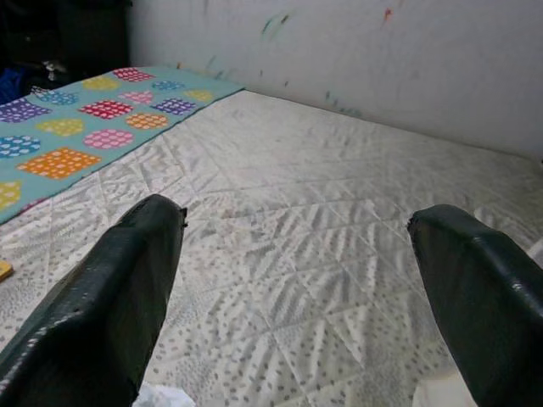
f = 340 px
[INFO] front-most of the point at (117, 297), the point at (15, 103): the point at (117, 297)
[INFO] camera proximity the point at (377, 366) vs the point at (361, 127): the point at (377, 366)
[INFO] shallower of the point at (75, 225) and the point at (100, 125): the point at (75, 225)
